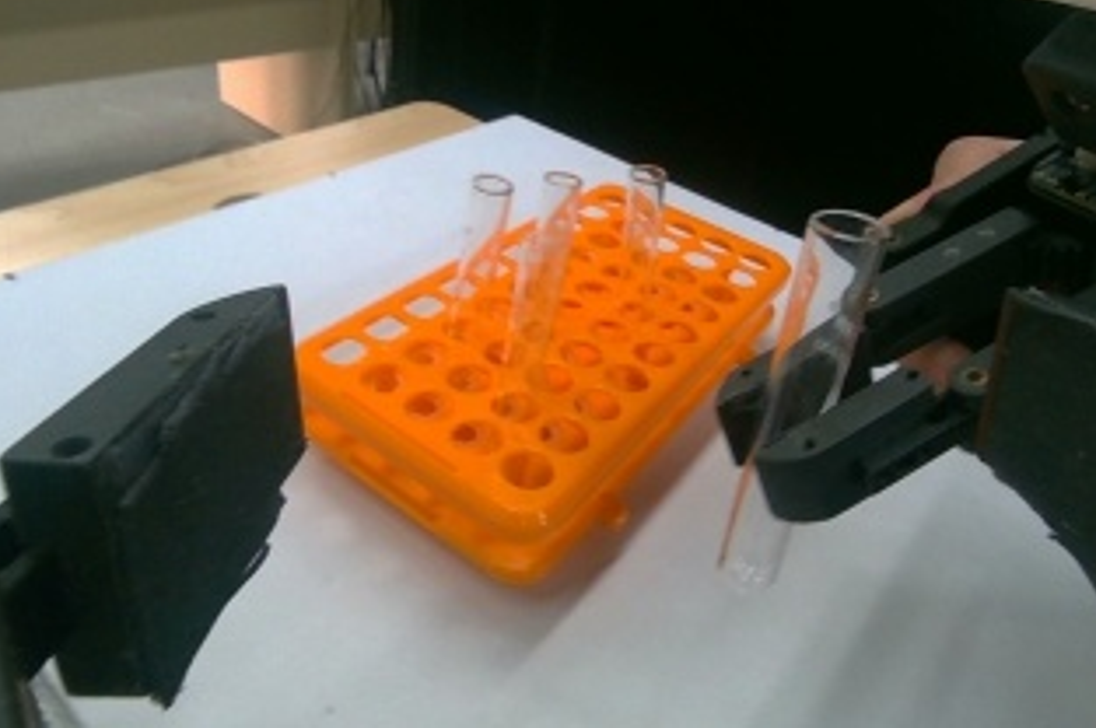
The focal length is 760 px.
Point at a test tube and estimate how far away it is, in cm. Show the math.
Location: (842, 253)
Opposite edges: (764, 391), (828, 408)
Apparent span = √((828 - 764)² + (408 - 391)²) = 66 px
True span ≈ 1.4 cm
Depth = focal length × true span / apparent span = 760 × 1.4 / 66 = 16.1 cm
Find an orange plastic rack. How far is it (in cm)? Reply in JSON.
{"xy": [502, 446], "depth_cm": 26.3}
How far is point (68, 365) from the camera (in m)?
0.33
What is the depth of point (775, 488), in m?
0.16
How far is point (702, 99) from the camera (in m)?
1.22
